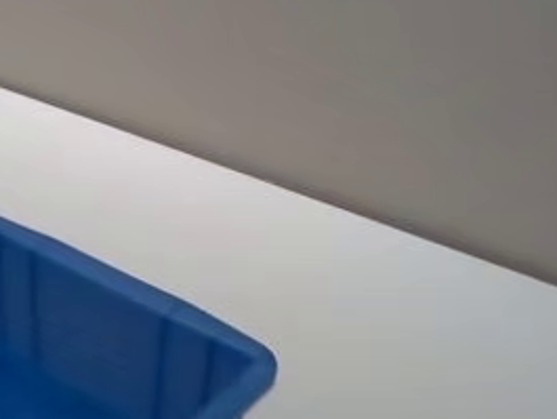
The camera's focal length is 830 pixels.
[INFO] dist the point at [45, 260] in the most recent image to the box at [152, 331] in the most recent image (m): 0.061
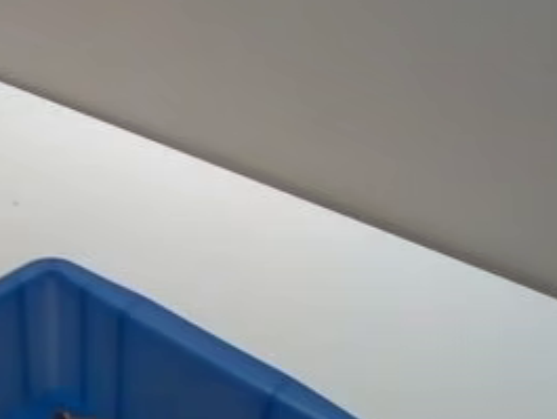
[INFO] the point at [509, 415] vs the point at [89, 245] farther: point at [89, 245]
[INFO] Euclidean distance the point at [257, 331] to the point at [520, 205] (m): 0.178
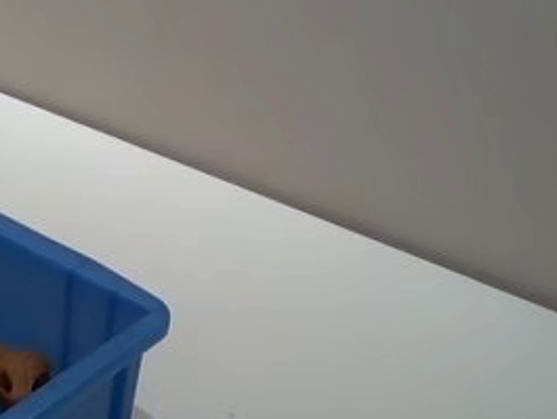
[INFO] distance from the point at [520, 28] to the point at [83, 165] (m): 0.291
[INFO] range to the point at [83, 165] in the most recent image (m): 0.585
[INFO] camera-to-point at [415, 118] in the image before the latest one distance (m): 0.531
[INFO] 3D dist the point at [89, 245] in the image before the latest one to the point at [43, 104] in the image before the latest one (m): 0.195
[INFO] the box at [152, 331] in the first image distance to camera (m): 0.342
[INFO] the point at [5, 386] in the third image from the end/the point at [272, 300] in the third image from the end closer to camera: point at [5, 386] in the third image from the end
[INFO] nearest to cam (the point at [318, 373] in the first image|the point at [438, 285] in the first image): point at [318, 373] in the first image
